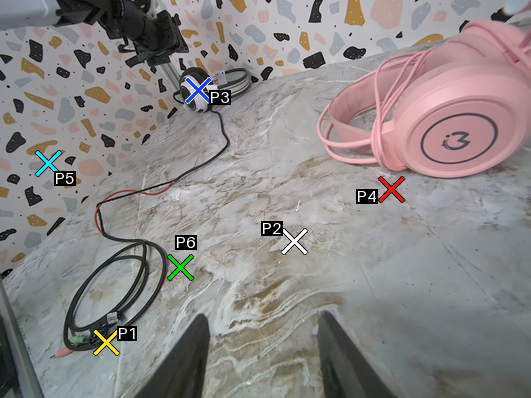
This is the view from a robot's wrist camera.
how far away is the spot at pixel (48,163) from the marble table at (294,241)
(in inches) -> Straight line: 28.3 in.
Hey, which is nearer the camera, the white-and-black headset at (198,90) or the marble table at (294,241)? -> Going with the marble table.
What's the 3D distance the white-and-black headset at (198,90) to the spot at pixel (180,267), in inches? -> Roughly 18.8 in in a straight line.
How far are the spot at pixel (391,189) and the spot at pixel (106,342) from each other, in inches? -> Roughly 14.9 in.
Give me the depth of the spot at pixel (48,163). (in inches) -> About 23.6 in.
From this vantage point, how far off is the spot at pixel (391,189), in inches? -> It's roughly 9.9 in from the lens.
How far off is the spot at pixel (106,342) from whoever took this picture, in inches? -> I'd say 10.8 in.
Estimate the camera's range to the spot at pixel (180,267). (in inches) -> Estimated at 12.0 in.
